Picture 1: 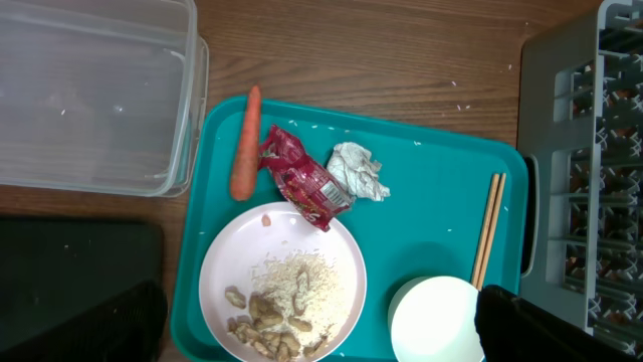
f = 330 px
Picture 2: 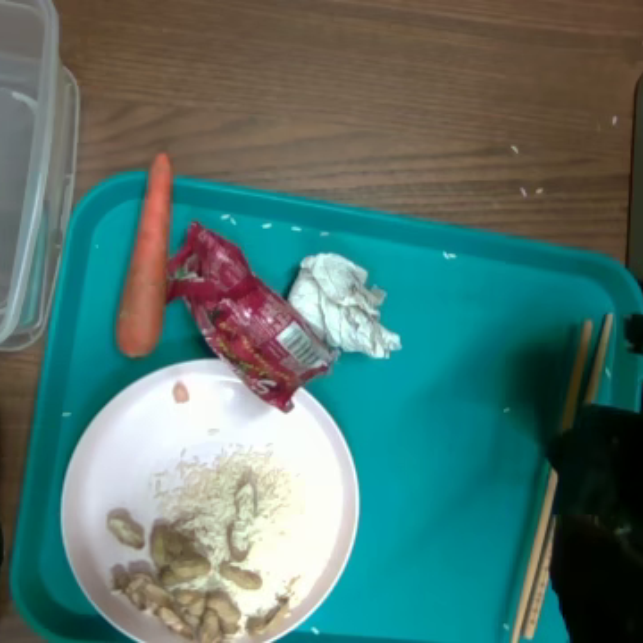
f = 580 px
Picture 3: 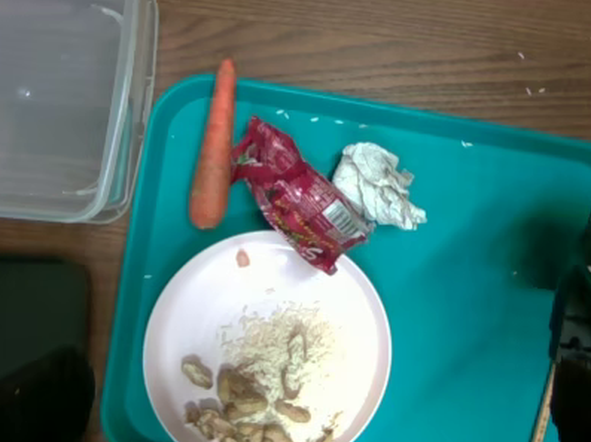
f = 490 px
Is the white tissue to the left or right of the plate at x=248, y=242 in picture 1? Right
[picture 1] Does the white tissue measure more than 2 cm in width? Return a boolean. True
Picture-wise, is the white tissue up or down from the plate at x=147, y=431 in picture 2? Up
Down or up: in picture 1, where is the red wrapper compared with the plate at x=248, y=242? Up
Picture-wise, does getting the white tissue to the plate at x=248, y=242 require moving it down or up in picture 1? Down
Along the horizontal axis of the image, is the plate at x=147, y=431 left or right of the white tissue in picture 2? Left
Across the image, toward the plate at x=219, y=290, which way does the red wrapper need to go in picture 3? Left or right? Left
